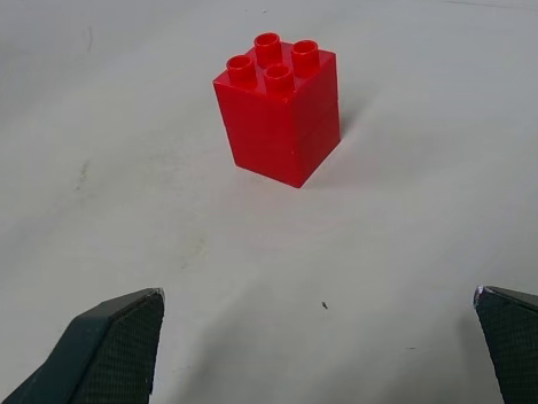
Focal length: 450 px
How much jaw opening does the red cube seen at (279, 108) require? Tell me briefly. About 44 mm, judging by the image.
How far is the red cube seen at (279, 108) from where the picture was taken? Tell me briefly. I'd estimate 148 mm.
